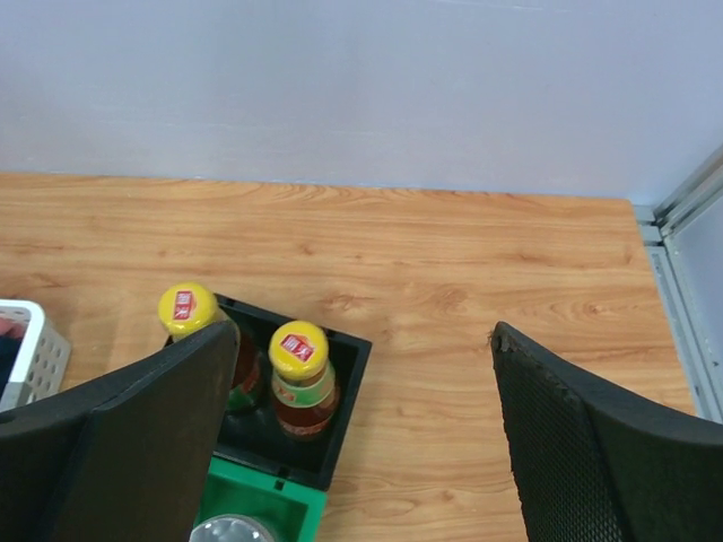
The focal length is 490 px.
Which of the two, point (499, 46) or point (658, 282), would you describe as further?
point (658, 282)

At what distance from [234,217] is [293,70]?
181 millimetres

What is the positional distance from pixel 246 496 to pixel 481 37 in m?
0.43

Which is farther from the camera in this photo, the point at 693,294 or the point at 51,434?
the point at 693,294

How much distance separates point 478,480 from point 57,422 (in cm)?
42.3

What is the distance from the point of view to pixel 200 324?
0.28 meters

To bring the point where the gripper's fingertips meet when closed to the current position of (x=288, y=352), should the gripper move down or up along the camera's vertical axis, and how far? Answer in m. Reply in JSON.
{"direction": "down", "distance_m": 0.028}

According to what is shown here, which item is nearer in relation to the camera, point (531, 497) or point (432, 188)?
point (531, 497)

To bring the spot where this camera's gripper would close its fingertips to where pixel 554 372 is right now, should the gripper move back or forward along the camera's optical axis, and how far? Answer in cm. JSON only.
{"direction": "back", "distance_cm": 5.1}

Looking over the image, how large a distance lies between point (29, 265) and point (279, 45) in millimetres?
337

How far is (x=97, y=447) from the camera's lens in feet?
0.27

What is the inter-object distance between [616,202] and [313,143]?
0.38 m

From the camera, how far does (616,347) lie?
50.1cm

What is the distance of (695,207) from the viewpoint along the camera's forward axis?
1.868ft

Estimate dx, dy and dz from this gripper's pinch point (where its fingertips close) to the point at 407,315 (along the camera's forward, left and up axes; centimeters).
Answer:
(35.3, -4.8, -2.7)

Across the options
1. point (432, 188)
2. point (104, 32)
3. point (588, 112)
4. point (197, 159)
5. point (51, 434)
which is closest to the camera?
point (51, 434)

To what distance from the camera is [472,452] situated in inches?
17.47

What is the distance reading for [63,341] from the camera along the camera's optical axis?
444mm

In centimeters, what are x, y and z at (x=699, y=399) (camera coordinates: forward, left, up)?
(51.3, -36.9, -14.0)

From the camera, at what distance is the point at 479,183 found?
1.874 feet

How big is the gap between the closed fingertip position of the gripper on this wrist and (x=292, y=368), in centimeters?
13.7

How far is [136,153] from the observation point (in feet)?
1.72

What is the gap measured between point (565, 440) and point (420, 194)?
0.51m

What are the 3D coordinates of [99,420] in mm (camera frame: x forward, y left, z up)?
(82, 43, -25)

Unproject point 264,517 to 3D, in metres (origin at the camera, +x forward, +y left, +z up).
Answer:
(0.402, 0.079, -0.203)

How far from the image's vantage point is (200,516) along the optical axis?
15.80 inches

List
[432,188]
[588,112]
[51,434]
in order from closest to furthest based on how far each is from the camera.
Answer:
1. [51,434]
2. [588,112]
3. [432,188]
